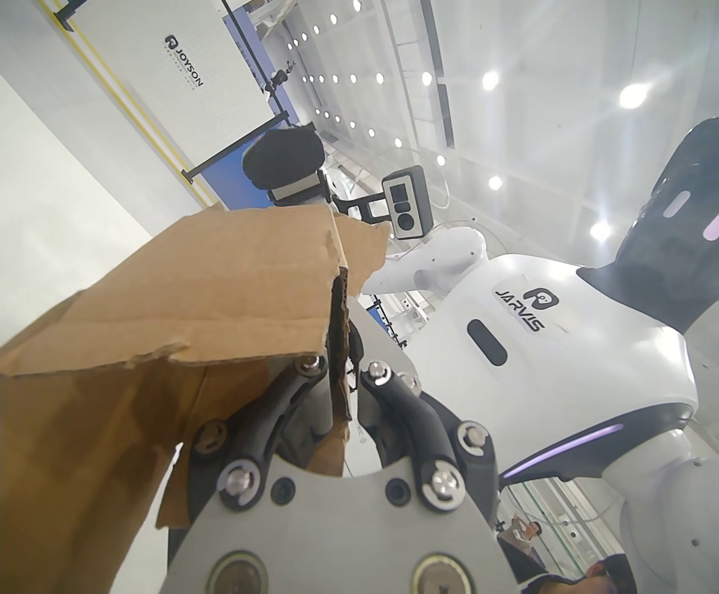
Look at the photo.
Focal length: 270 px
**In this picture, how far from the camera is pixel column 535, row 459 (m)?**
0.3 m.

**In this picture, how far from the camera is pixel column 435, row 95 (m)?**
4.6 m.

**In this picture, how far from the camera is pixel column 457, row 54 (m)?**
3.8 m.

